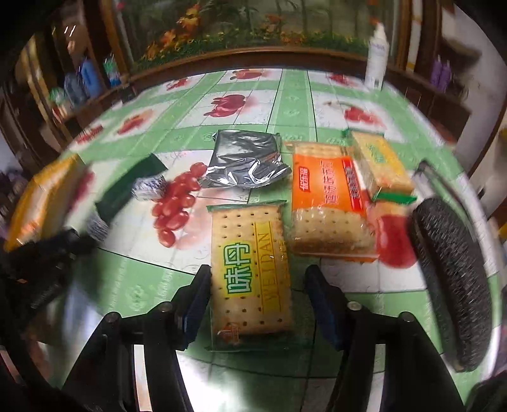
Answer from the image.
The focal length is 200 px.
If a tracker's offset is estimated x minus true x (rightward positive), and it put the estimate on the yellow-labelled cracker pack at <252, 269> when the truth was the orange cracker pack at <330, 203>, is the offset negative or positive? negative
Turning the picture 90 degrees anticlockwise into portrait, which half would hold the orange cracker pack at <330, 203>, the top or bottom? top
